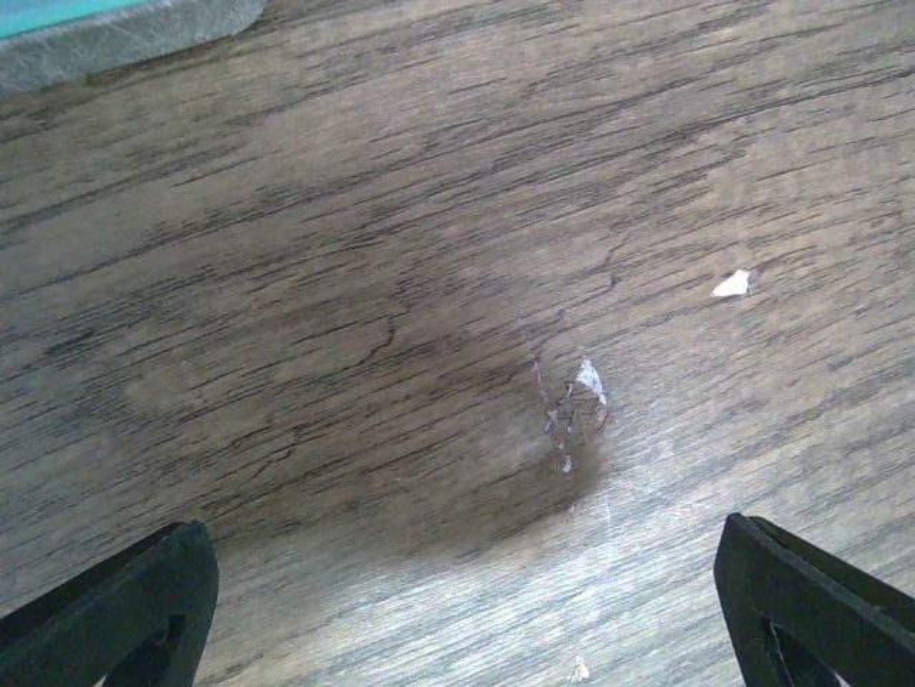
Which direction, up or down in its own view, must the hand go to point right at the small white fleck at column 735, row 285? Tell me briefly.
Up, in the image.
How far does the TCP still need to travel forward to reach the level of the small white fleck at column 735, row 285? Tell me briefly.
Still 4.0 centimeters.
Would lining up on the small white fleck at column 735, row 285 mean heading right?
Yes.
